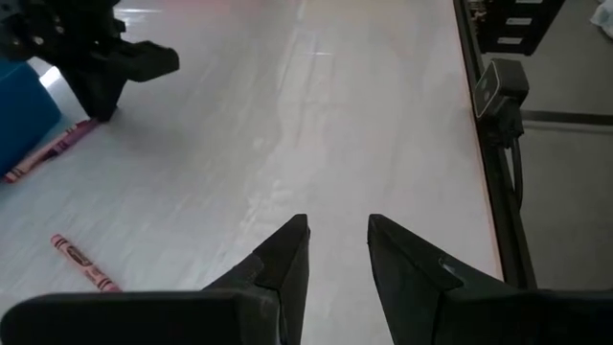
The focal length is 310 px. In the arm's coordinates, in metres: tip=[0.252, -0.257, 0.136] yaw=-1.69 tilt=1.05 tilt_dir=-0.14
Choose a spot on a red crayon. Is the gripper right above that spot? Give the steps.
Red crayon: pixel (81, 260)
Where the gripper would land: (317, 328)
Gap right in the picture ~ -0.184 m
Gap up in the picture ~ 0.049 m
Picture right, in the arm's axes = (cos(yaw), sin(yaw)) = (cos(-1.69), sin(-1.69)) = (-0.119, -0.993)
Picture up, in the arm's axes = (-sin(yaw), cos(yaw)) = (0.993, -0.119)
Move = gap right * picture right + gap up * picture up = -0.184 * (-0.119, -0.993) + 0.049 * (0.993, -0.119) = (0.071, 0.177) m
Goal = tip + move = (0.252, -0.257) + (0.071, 0.177) = (0.323, -0.080) m
Length of the move = sqrt(0.071**2 + 0.177**2) = 0.191 m
Lined up (within 0.02 m)? 0.191 >= 0.02, so no
